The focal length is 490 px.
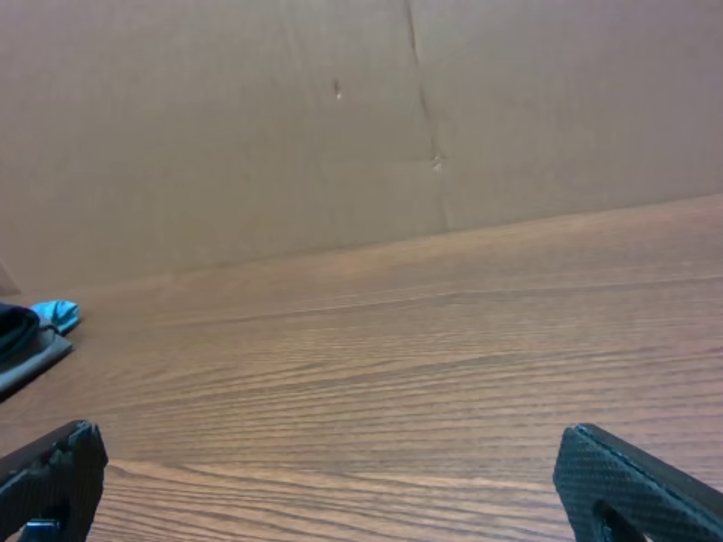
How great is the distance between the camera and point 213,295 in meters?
0.655

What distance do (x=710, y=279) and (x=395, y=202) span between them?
340 millimetres

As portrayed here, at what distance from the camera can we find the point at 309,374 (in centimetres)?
44.1

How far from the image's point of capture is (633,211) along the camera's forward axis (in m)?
0.561

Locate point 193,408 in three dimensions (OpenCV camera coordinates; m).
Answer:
(-0.154, 0.126, 0.438)

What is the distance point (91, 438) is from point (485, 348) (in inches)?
14.17

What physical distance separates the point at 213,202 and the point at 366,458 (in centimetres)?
48.1

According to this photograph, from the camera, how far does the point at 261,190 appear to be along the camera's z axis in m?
0.674

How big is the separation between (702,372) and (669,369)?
18 mm

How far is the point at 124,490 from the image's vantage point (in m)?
0.367

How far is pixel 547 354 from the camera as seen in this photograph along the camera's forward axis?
0.387 metres

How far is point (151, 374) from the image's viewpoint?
512 mm

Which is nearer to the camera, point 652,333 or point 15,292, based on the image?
point 652,333

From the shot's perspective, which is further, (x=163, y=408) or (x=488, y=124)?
(x=488, y=124)

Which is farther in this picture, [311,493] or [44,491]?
[311,493]

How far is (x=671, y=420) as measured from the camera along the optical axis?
0.308 meters

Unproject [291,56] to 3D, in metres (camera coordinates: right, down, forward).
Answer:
(-0.085, -0.258, 0.580)
